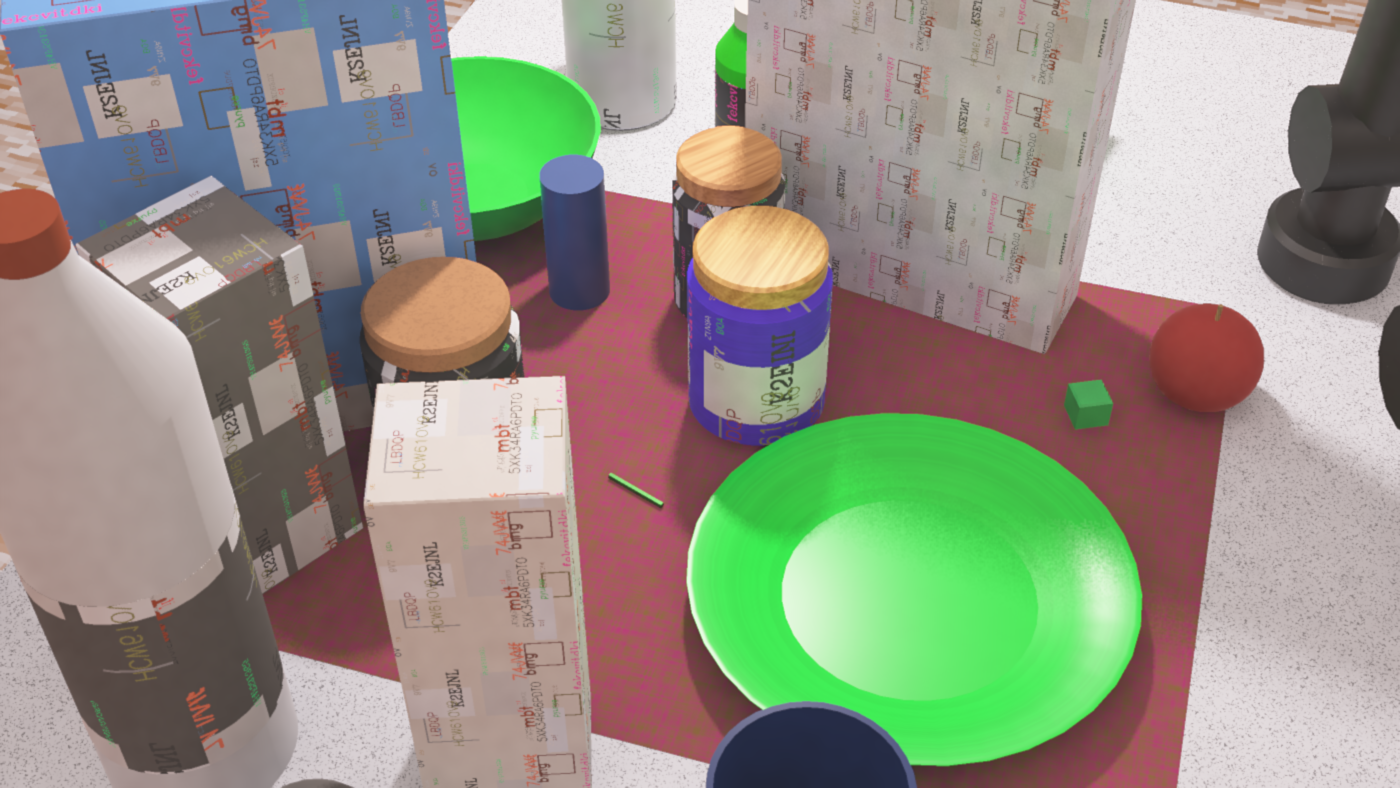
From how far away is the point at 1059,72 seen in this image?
0.859m

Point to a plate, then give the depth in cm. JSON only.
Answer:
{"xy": [917, 584], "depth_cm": 85.7}

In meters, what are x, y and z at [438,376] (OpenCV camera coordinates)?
(-0.126, -0.008, 0.826)

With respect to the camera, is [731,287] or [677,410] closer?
[731,287]

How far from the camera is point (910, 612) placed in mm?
844

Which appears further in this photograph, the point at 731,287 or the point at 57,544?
the point at 731,287

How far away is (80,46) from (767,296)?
0.338m

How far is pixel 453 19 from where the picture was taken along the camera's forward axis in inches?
102.36

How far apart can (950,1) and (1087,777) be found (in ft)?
1.265

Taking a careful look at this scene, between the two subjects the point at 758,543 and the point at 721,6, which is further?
the point at 721,6

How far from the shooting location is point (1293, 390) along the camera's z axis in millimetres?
962

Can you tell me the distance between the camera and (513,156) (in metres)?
1.110

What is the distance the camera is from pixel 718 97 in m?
1.081

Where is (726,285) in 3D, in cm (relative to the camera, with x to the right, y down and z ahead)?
(1.3, -5.4, 85.5)

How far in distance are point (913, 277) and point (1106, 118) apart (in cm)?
14.6

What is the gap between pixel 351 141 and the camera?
32.00 inches

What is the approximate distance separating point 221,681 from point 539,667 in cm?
13.7

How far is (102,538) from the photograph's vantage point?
0.631 meters

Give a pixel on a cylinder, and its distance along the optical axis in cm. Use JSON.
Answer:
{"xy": [575, 231], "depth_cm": 97.0}
